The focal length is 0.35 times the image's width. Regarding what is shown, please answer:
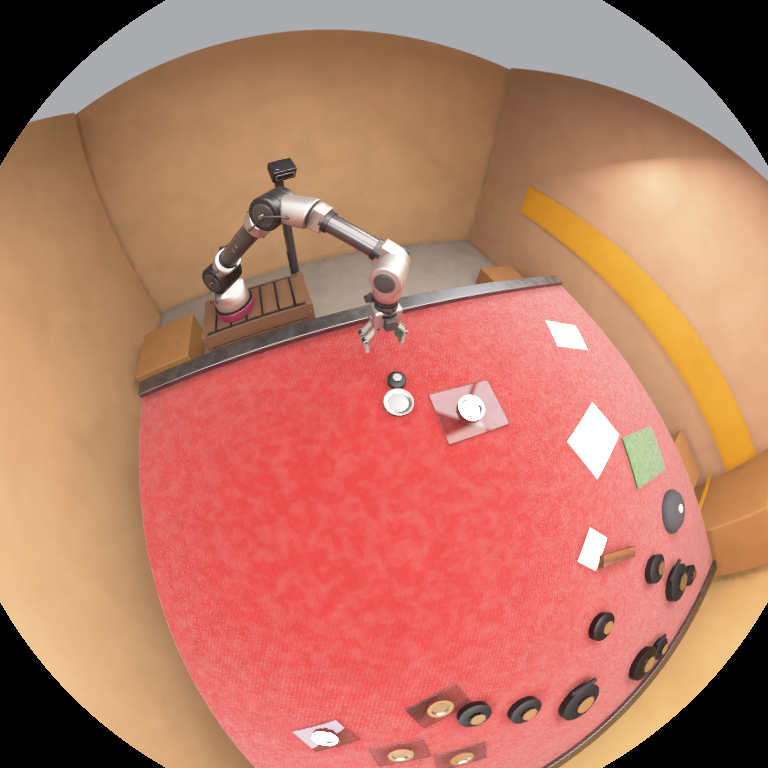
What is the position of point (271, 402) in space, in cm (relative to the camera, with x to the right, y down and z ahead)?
(-40.1, 6.6, 89.0)

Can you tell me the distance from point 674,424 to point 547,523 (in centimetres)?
188.5

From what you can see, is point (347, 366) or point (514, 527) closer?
point (514, 527)

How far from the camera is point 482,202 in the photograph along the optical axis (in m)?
2.55

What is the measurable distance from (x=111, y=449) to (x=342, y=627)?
1.77 meters

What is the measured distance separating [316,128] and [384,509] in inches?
105.98

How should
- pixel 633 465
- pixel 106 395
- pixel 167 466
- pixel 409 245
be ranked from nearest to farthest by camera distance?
pixel 167 466, pixel 633 465, pixel 106 395, pixel 409 245

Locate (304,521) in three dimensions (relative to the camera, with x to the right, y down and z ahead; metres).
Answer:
(-0.234, 0.405, 0.690)

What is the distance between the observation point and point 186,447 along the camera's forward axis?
76.6 cm

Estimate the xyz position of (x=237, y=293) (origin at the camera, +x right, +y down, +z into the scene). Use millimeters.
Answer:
(-584, -361, 909)

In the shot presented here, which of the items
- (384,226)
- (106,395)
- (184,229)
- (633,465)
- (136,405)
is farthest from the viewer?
(384,226)

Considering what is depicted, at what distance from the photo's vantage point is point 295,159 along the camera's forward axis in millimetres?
1644

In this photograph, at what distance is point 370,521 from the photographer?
705mm

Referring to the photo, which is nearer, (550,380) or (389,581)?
(389,581)

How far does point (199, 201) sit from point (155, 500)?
235.3cm

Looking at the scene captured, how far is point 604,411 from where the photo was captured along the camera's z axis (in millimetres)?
946

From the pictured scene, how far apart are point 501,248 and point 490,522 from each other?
9.743 feet

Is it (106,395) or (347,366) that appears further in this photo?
(106,395)

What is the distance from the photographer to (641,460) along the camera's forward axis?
0.80 metres

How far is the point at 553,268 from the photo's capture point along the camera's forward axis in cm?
207.6

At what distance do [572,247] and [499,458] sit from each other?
7.176 feet

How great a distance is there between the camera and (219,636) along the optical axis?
17.24 inches

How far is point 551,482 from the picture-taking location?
0.78 meters
